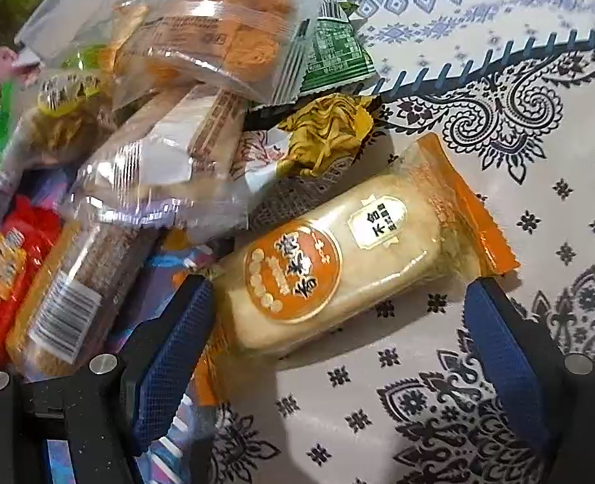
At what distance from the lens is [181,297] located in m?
0.103

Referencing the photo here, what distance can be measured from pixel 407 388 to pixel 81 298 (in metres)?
0.122

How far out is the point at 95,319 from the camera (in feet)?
0.473

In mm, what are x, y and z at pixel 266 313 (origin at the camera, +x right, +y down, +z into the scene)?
(-9, 21, 116)

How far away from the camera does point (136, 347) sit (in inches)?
3.22

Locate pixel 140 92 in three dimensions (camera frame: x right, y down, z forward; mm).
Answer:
(-72, -64, 162)

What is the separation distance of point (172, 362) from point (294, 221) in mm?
57

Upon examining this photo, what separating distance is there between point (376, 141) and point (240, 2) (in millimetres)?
82

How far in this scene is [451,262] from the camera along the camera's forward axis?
0.371 feet

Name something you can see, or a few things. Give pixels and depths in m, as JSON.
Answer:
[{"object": "orange pastry pack", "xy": [350, 252], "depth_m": 0.112}]

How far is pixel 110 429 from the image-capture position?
0.197ft

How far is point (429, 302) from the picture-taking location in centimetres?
12.2

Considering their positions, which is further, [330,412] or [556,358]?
[330,412]

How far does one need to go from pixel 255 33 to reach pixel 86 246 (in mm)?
109

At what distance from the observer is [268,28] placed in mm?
146

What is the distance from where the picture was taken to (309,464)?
0.367 feet

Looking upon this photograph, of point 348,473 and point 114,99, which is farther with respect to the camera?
point 114,99

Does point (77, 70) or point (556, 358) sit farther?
point (77, 70)
